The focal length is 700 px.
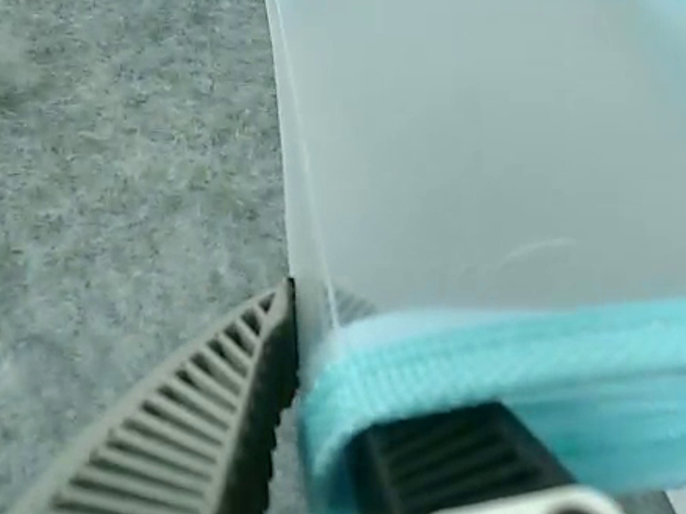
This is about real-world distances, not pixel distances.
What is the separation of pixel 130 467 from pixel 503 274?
0.355 feet

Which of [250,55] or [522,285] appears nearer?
[522,285]

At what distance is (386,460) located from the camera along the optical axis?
0.088m

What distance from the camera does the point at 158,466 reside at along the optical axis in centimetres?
8.9

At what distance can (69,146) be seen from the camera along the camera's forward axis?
200 millimetres

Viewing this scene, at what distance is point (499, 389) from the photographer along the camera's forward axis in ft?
0.316

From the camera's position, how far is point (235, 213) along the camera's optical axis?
0.641 ft

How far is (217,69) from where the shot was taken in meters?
0.211

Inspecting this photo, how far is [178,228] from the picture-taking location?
0.193m

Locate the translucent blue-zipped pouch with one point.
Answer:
(533, 121)

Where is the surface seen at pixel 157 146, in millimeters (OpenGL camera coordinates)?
(-53, 31, -201)

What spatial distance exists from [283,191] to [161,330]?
50 millimetres

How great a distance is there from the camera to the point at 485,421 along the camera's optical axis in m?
0.093

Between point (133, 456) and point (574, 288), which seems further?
point (574, 288)

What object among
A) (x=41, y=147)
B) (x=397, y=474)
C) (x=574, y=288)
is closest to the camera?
(x=397, y=474)

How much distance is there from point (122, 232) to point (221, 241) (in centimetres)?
2.6

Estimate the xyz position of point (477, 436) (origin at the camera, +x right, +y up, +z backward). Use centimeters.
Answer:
(1.7, -2.3, -9.0)

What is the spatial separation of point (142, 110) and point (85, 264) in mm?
48
